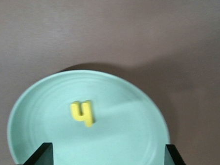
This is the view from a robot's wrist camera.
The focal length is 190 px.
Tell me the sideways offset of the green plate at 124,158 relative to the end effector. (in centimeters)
1.5 centimeters right.
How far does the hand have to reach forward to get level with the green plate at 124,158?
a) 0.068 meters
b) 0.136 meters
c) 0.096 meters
c) 0.096 meters
